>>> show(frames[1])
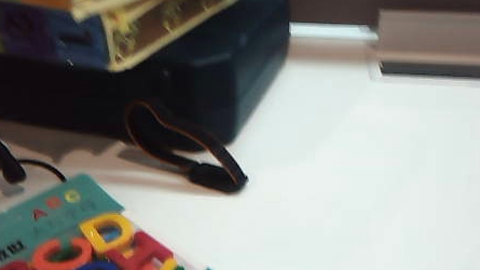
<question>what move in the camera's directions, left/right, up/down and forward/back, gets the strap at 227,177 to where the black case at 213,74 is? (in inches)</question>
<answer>left 0.5, up 3.4 and forward 0.8</answer>
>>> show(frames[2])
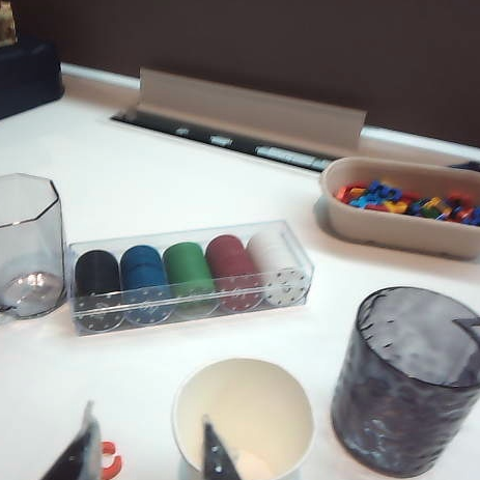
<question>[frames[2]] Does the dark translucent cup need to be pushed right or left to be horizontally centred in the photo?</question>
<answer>left</answer>
